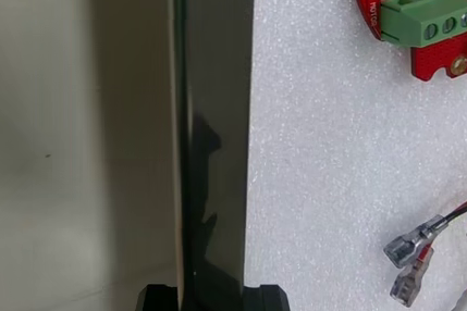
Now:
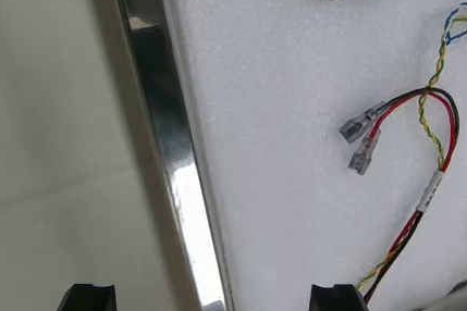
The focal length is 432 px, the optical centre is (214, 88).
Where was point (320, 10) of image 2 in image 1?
[396, 93]
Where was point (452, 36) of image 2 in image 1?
out of view
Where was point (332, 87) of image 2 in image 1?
[388, 191]
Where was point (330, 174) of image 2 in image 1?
[361, 297]
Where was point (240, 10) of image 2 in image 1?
[305, 83]
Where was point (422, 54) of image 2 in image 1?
out of view
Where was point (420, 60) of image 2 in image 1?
out of view
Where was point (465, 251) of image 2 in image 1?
out of view
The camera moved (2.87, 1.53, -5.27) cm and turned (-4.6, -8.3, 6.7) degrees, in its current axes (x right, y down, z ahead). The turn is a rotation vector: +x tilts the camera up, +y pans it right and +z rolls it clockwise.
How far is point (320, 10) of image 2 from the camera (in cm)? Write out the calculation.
Match in image 1: (396, 93)
Lens distortion: small
Without the rotation = (396, 93) rotated by (4.6, 8.3, -6.7) degrees = (473, 30)
Parallax in x = 473 - 320 = 153 px
Pixels from centre = 473 - 214 = 259 px
Depth = (focal length * move right - pixels from centre * move ahead) / parallax = (432 * 2.87 - 259 * (-5.27)) / 153 = (1239.84 - (-1364.93)) / 153 = 2604.77 / 153 = 17.0 cm
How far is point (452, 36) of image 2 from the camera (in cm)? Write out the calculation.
Match in image 1: out of view, so can't triangulate
Estimated depth: about 19.5 cm
